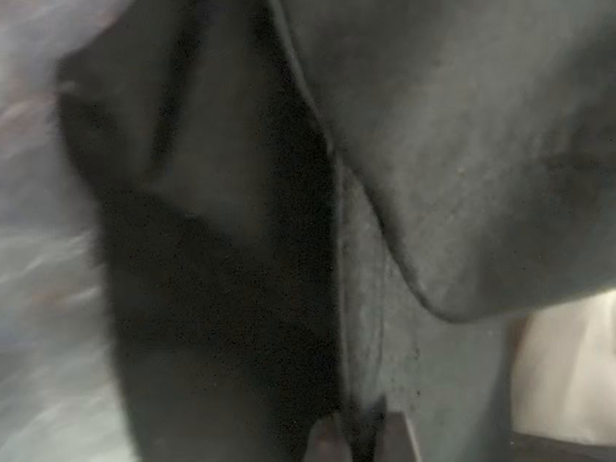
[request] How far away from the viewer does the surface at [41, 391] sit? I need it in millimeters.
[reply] Looks like 111 mm.
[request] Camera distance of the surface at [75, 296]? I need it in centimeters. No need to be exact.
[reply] Depth: 12 cm.
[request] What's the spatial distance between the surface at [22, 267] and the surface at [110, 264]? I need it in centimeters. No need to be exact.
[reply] Approximately 2 cm.
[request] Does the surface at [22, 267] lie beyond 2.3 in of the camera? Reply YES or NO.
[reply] YES
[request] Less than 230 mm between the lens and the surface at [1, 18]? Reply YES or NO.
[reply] YES
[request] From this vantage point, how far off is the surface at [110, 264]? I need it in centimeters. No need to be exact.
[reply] It's roughly 12 cm from the lens.
